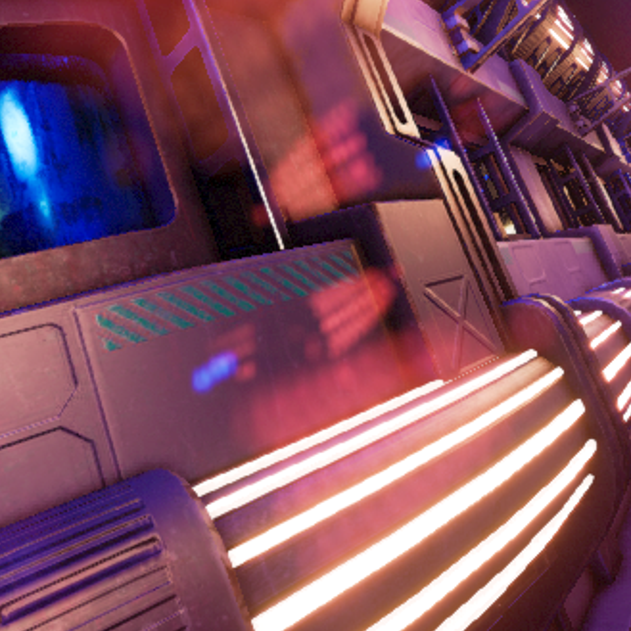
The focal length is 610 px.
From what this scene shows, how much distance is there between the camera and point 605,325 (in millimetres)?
3688

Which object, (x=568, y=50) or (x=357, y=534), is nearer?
(x=357, y=534)

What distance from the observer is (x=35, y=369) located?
1.83 m

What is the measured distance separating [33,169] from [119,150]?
0.40m

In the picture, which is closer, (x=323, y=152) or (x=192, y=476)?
(x=192, y=476)

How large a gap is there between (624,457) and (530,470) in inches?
34.9

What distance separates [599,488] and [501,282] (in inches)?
38.5

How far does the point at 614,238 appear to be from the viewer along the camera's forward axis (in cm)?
739

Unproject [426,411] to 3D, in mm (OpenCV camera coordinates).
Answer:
(364, 299, 2023)

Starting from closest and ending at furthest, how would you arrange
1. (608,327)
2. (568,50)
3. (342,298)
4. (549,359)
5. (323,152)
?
(342,298) < (549,359) < (323,152) < (608,327) < (568,50)

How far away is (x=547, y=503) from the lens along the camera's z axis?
216cm

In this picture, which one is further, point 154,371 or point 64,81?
point 64,81

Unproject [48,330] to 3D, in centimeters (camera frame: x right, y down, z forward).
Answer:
(-78, 3, 186)

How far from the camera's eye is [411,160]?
2836 mm

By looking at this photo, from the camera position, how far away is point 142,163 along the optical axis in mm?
2847

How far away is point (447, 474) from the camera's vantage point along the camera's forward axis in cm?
190

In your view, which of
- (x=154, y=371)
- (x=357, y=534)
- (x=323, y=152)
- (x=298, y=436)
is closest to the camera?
(x=357, y=534)

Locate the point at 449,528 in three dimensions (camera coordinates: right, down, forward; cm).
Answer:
(39, 60, 184)

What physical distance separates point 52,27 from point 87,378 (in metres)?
1.74

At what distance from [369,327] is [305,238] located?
0.57m

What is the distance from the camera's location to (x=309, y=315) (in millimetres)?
2249

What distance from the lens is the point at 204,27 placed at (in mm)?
2560

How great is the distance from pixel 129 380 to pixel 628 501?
491 centimetres
